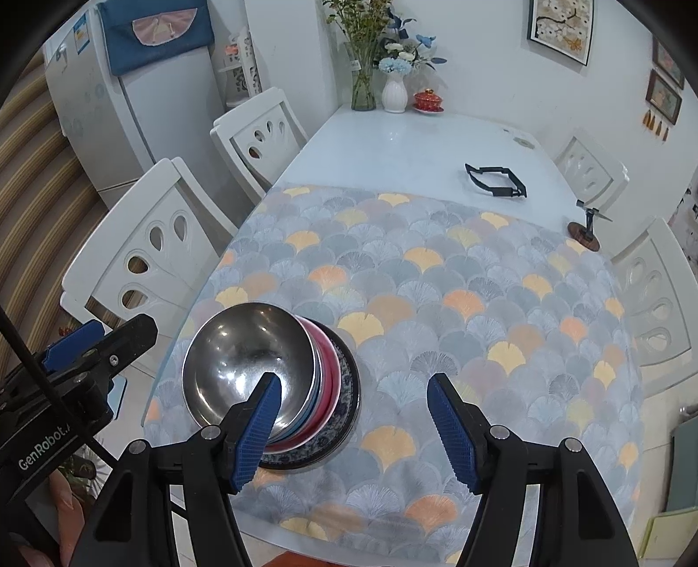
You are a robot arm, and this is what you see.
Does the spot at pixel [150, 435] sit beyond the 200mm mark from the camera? Yep.
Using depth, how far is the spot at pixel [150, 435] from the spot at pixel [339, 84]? ~1144mm.
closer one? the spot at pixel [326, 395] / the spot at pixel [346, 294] The spot at pixel [326, 395].
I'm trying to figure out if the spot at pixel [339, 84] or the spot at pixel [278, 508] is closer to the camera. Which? The spot at pixel [278, 508].
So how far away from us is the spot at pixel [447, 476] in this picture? ~214mm.
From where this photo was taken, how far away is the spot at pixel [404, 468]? ~226mm.
